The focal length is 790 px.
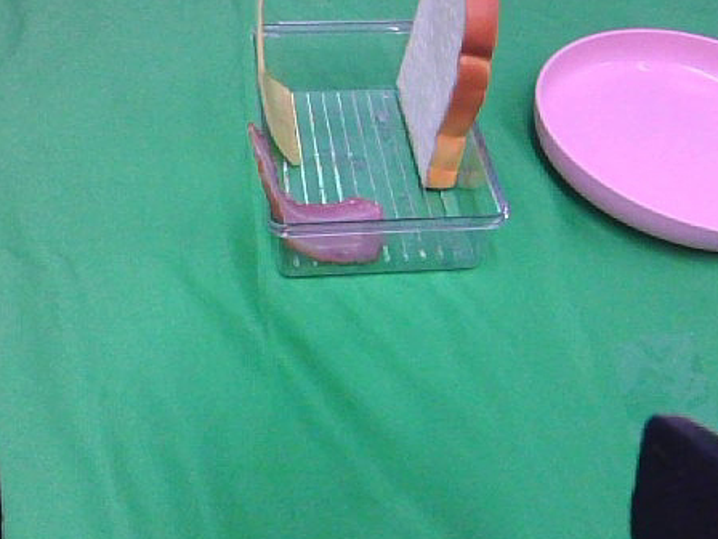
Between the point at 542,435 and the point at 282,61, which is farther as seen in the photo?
the point at 282,61

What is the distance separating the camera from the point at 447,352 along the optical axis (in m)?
0.433

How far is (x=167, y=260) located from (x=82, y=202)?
71mm

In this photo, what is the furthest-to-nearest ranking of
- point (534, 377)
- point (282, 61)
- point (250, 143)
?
point (282, 61)
point (250, 143)
point (534, 377)

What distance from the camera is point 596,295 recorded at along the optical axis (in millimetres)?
470

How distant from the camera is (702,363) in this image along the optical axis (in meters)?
0.446

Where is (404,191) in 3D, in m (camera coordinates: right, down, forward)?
(0.029, -0.050, 0.510)

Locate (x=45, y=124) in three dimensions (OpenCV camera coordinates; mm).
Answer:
(-209, -97, 519)

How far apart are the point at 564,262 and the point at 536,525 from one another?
0.170 metres

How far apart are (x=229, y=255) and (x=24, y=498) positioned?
0.565 feet

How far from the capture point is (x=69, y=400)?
1.284 ft

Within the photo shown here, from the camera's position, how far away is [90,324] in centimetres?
42.1

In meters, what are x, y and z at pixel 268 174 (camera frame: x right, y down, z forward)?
(-0.052, -0.054, 0.447)

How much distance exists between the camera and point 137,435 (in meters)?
0.383

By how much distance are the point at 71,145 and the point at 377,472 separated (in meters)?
0.294

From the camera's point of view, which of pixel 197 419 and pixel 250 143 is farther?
pixel 250 143

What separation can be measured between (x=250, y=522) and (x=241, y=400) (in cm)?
6.4

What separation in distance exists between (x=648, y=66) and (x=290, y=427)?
398mm

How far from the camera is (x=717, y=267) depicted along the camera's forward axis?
1.621 feet

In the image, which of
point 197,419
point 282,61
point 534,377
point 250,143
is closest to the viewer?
point 197,419

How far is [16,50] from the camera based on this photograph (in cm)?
56.6

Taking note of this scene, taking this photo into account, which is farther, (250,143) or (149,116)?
(149,116)

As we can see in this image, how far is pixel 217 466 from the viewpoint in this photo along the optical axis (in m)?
0.377
